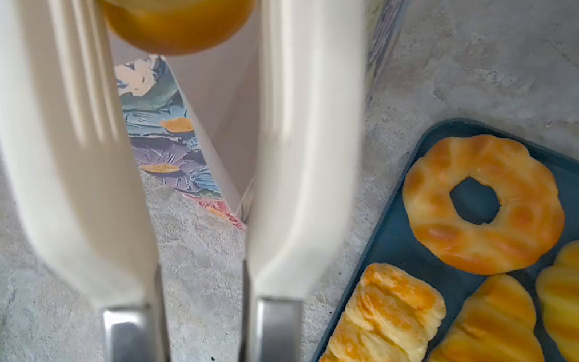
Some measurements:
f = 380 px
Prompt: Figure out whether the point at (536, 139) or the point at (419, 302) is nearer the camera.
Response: The point at (419, 302)

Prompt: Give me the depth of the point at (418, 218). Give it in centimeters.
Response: Roughly 34.5 centimeters

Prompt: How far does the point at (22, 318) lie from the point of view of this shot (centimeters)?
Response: Roughly 36.0 centimeters

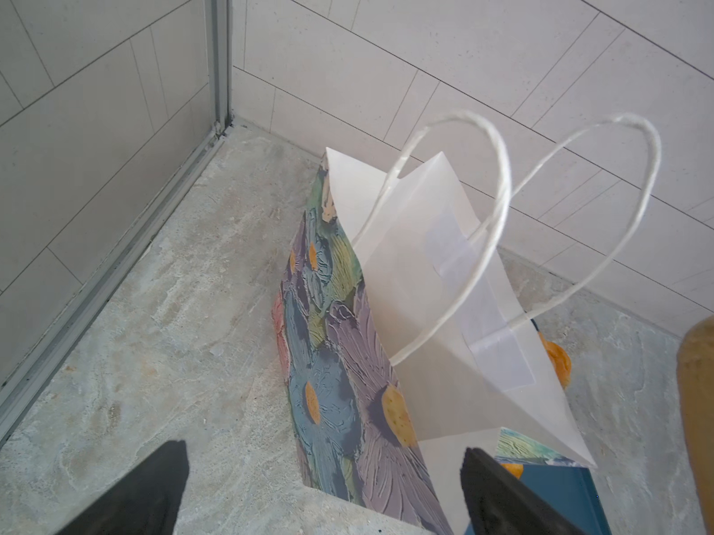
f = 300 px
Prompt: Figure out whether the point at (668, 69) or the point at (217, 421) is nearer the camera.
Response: The point at (217, 421)

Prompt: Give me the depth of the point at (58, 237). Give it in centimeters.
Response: Roughly 31.3 centimeters

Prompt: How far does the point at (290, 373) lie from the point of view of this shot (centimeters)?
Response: Roughly 33.6 centimeters

